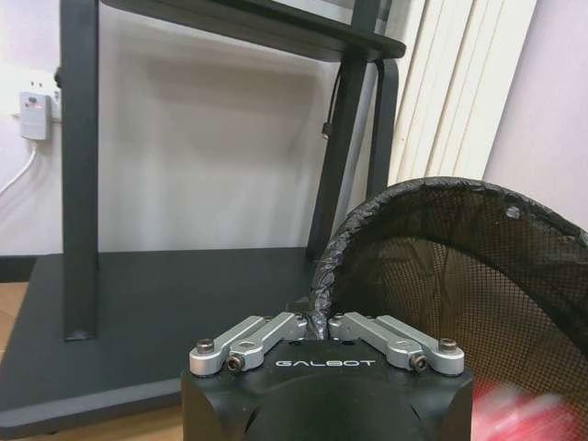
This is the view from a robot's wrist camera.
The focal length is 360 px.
Q1. What depth would a depth sensor at the camera report for the surface at (161, 327)? (in millimeters) No need to be exact. Digits only.
A1. 585

Q2. distance from camera to the surface at (213, 70)? (in millimeters) No need to be exact. Digits only.
A2. 783

Q3. In this picture, how far from the camera is the surface at (245, 129)? (in millimeters) No need to be exact. Digits only.
A3. 857

Q4. Find the distance between the surface at (175, 247) and the camera. (in millimeters) No need to be exact. Digits only.
A4. 890

Q5. How far off is the surface at (410, 333) from whoever took this picture? (in millimeters) No need to be exact. Digits only.
A5. 160

